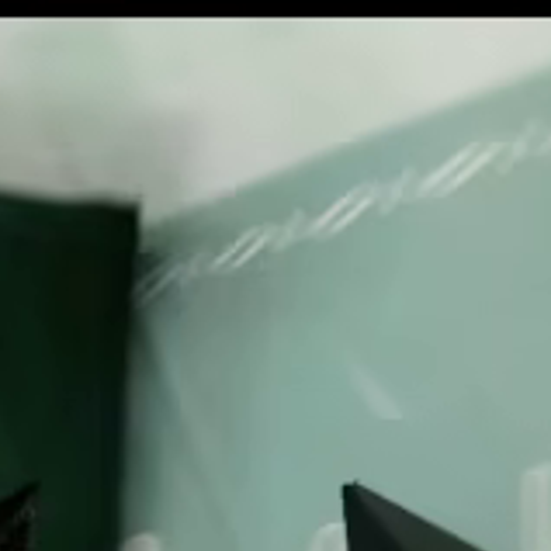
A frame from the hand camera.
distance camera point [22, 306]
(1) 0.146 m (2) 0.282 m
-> (2) 0.282 m
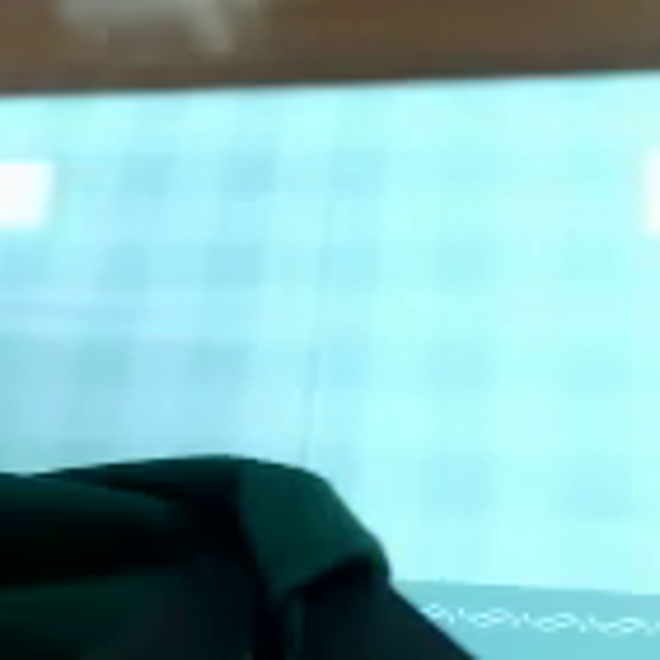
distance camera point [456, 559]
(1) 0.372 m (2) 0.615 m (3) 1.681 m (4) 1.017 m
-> (2) 0.615 m
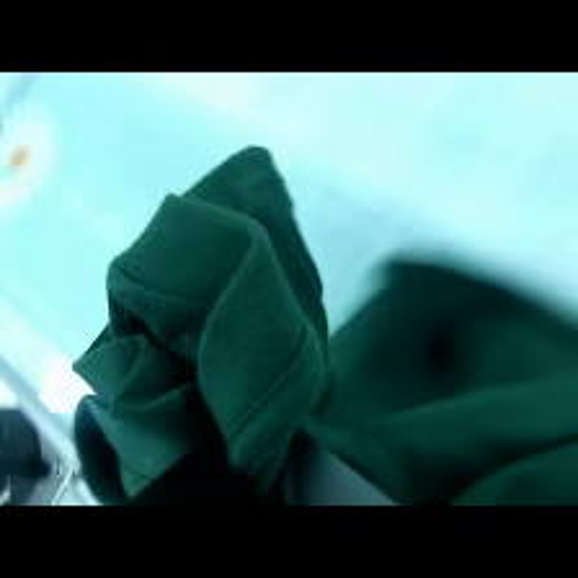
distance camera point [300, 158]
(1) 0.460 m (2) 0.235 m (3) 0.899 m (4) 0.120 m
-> (1) 0.460 m
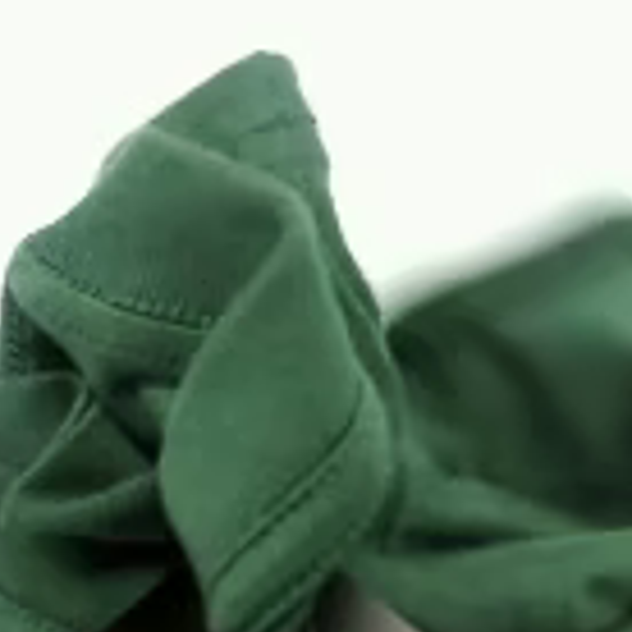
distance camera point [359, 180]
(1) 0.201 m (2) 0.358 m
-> (2) 0.358 m
